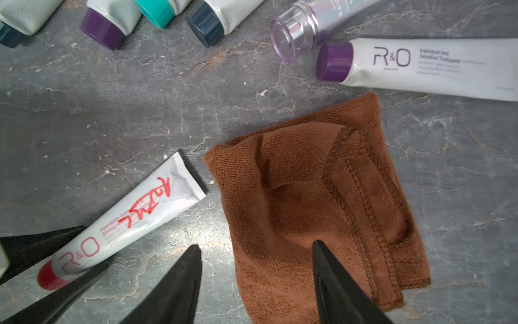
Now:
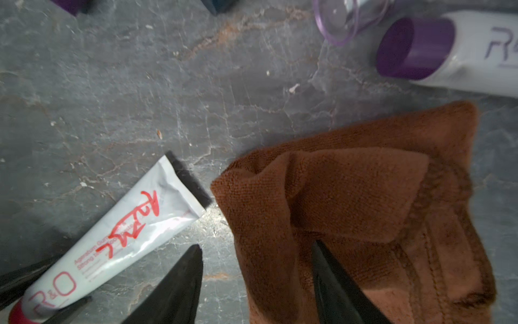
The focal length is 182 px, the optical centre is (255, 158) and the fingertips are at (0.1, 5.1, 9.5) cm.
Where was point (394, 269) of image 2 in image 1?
[335, 209]
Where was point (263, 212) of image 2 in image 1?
[239, 167]
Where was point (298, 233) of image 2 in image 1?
[268, 193]
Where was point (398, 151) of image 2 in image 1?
[325, 123]
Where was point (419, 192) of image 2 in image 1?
[334, 144]
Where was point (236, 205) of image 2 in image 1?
[220, 164]
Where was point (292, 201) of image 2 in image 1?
[262, 167]
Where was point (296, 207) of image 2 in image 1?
[265, 172]
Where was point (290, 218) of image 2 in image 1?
[260, 178]
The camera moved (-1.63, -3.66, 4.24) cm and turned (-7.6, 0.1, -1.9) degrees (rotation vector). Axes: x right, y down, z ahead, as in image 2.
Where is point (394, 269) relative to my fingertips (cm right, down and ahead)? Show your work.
In image 1: (335, 209)
Lens distortion: small
Without the rotation = (335, 209) rotated by (7.6, -0.1, 1.9) degrees = (331, 186)
Parallax in y = 186 - 269 = -83 px
Pixels from centre = 186 - 158 = 28 px
Depth = (focal length · move down - pixels from centre · move ahead) / parallax = (182 · (-3.66) - 28 · 4.24) / (-83) = (-666.12 - 118.72) / (-83) = -784.84 / (-83) = 9.5 cm
Right of the camera ≈ 7.2 cm
Down from the camera ≈ 5.4 cm
Offset = (right, down, depth) - fingertips = (7.2, 5.4, 9.5) - (0.1, 5.1, 9.5) = (7.1, 0.3, 0.0) cm
Between the fingers? no
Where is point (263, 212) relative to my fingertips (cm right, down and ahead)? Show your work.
In image 1: (239, 167)
Lens distortion: small
Without the rotation = (239, 167) rotated by (7.6, -0.1, 1.9) degrees = (239, 142)
Parallax in y = 142 - 212 = -70 px
Pixels from centre = 142 - 158 = -16 px
Depth = (focal length · move down - pixels from centre · move ahead) / parallax = (182 · (-3.66) - (-16) · 4.24) / (-70) = (-666.12 - (-67.84)) / (-70) = -598.28 / (-70) = 8.5 cm
Right of the camera ≈ 0.4 cm
Down from the camera ≈ 2.3 cm
Offset = (right, down, depth) - fingertips = (0.4, 2.3, 8.5) - (0.1, 5.1, 9.5) = (0.3, -2.8, -1.0) cm
Between the fingers? no
